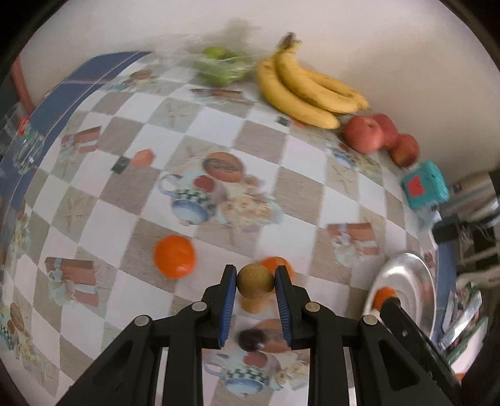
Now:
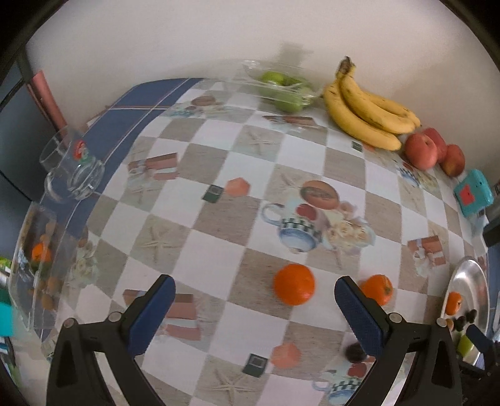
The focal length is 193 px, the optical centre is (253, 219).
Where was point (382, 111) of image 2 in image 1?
[319, 87]
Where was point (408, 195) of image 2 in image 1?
[337, 176]
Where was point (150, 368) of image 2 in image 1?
[65, 334]
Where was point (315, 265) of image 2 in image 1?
[205, 239]
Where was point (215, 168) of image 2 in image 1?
[129, 140]
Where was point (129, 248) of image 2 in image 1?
[51, 218]
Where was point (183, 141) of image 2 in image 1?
[109, 114]
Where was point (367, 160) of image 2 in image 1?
[291, 136]
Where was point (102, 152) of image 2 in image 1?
[45, 127]
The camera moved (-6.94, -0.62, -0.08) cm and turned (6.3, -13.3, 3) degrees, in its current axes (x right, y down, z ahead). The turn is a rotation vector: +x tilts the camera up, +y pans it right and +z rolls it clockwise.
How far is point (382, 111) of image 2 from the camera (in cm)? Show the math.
Same point in image 1: (319, 87)
Lens distortion: too large to triangulate
Estimated depth ≈ 22.9 cm
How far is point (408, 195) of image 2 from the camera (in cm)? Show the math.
Same point in image 1: (337, 176)
Lens distortion: too large to triangulate
Estimated depth ≈ 23.0 cm
